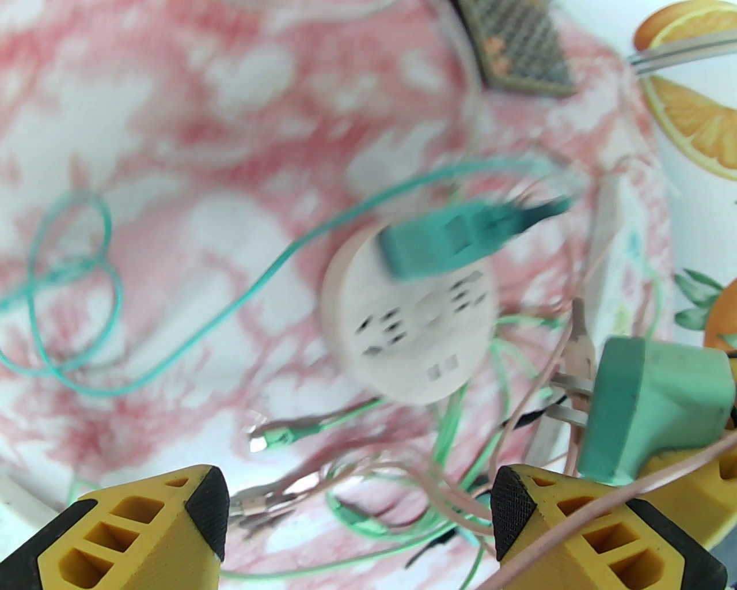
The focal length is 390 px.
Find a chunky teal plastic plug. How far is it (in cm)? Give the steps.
Location: (439, 242)
Endpoints: (468, 201), (486, 255)
Span in pixels = √((486 − 468)² + (255 − 201)²) = 57 px
True span ≈ 2.3 cm
Distance = focal length × true span ÷ span in pixels = 390 × 2.3 ÷ 57 = 15.7 cm
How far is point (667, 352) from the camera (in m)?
0.08
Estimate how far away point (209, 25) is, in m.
0.17
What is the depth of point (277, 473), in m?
0.20
